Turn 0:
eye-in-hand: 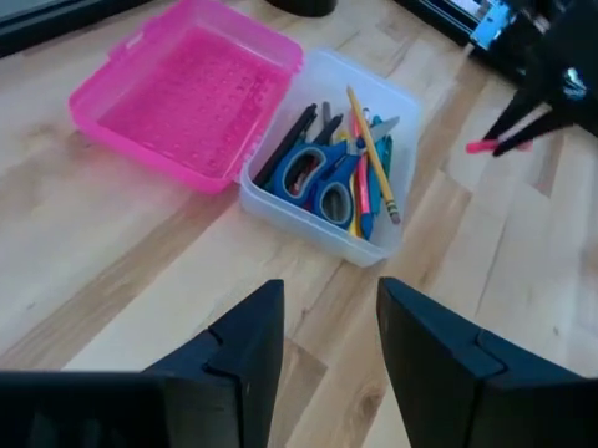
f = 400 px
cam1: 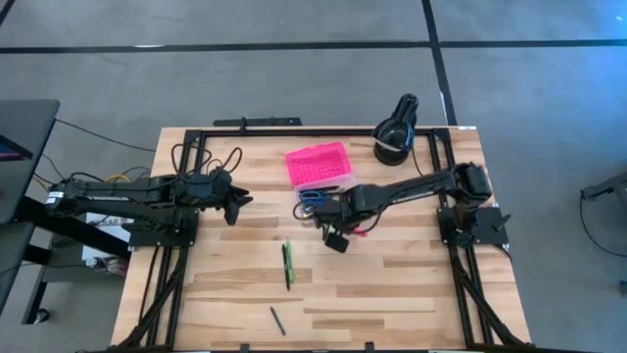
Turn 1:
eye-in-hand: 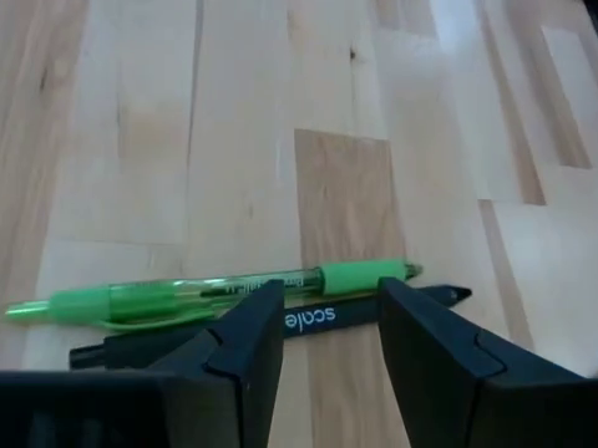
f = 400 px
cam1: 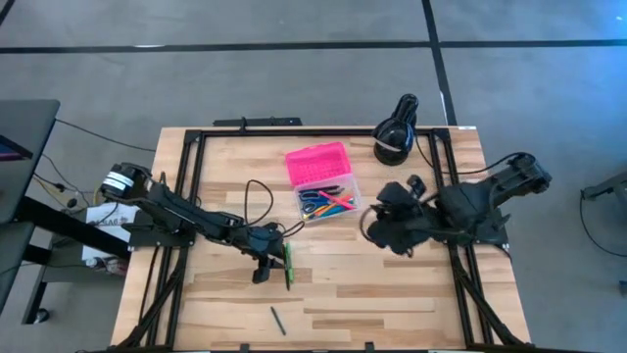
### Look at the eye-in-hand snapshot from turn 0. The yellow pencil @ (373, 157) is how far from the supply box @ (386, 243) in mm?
Somewhere around 91 mm.

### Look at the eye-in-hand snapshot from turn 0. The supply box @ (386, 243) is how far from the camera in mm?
319 mm, roughly.

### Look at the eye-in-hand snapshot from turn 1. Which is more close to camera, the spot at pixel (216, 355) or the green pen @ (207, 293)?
It's the spot at pixel (216, 355).

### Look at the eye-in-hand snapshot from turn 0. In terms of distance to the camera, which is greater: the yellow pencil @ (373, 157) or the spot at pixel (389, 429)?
The yellow pencil @ (373, 157) is more distant.

